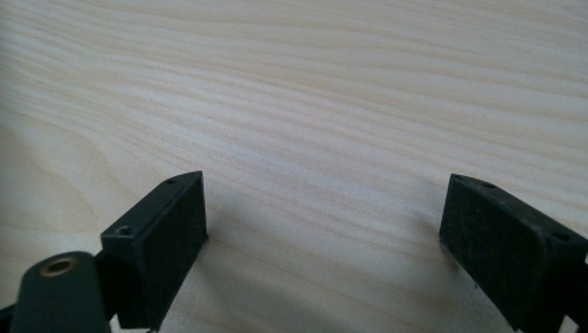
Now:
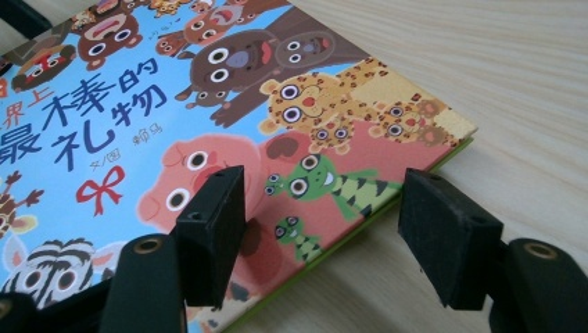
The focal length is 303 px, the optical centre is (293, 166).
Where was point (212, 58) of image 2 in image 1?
out of view
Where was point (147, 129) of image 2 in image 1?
out of view
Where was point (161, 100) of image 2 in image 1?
out of view
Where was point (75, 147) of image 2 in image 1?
out of view
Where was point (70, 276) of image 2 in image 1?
out of view
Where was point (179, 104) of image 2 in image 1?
out of view
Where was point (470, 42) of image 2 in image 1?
[142, 66]
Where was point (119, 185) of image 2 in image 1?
out of view
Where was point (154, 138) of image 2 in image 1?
out of view
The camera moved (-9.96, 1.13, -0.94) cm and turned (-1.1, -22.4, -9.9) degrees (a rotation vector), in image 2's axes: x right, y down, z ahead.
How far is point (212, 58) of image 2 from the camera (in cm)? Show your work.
Same point in image 1: out of view, so can't triangulate
Estimated depth ≈ 16.8 cm
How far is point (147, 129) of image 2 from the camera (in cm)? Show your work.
Same point in image 1: out of view, so can't triangulate
Estimated depth ≈ 15.0 cm
